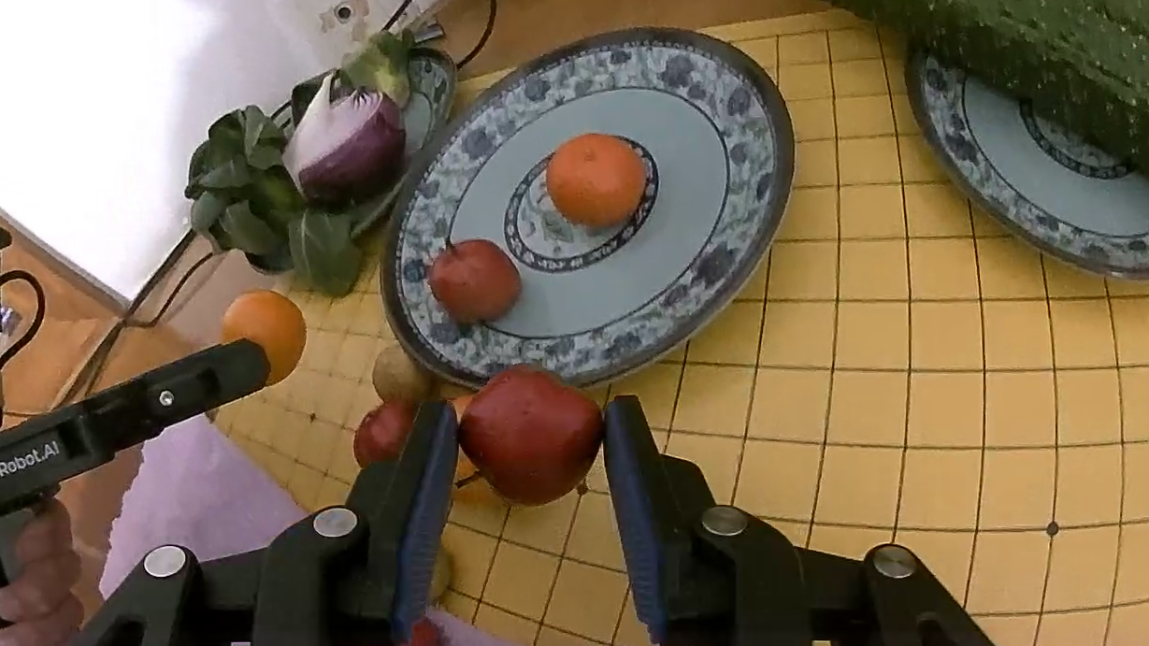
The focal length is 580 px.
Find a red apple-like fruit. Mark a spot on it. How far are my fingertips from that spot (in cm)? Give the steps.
Where the fingertips would meet: pixel (538, 422), depth ≈ 12.9 cm
Red apple-like fruit: pixel (529, 432), depth ≈ 11.5 cm
Forward = object depth − fingertip depth = 11.5 − 12.9 = -1.4 cm
Right of the fingertips ≈ -0.2 cm
Down from the fingertips ≈ -0.2 cm
Total distance = √(forward² + right² + down²) = √((-1.4)² + (-0.2)² + (-0.2)²) = 1.4 cm
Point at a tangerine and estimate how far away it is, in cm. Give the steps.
Location: (596, 175)
Edge pixels: (548, 164), (642, 195)
Span in pixels = √((642 − 548)² + (195 − 164)²) = 99 px
Real span ≈ 3.6 cm
Depth = focal length × real span / span in pixels = 580 × 3.6 / 99 = 21.1 cm
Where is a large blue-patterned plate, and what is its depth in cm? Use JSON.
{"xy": [607, 301], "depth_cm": 19.5}
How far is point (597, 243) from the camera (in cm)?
21.2
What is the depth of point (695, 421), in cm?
16.2
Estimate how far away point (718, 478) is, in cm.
14.9
